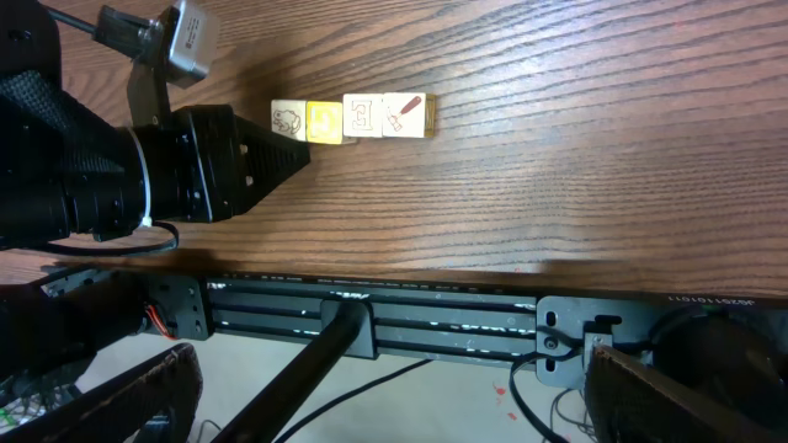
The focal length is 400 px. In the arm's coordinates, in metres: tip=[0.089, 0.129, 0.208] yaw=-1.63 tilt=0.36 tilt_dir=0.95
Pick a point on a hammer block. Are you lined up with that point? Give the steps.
Hammer block: pixel (409, 106)
Going straight down, the gripper lands at: (481, 199)
Offset right in the picture ≈ -0.049 m
Offset up in the picture ≈ 0.067 m
Picture right, in the arm's axes = (cos(yaw), sin(yaw)) = (cos(-1.63), sin(-1.63)) = (-0.059, -0.998)
Picture up, in the arm's axes = (-sin(yaw), cos(yaw)) = (0.998, -0.059)
Move = offset right * picture right + offset up * picture up = -0.049 * (-0.059, -0.998) + 0.067 * (0.998, -0.059) = (0.070, 0.045) m
Goal = tip + move = (0.089, 0.129) + (0.070, 0.045) = (0.159, 0.174) m
Distance to move = sqrt(0.070^2 + 0.045^2) = 0.083 m
Lined up (within 0.02 m)? 0.083 >= 0.02, so no
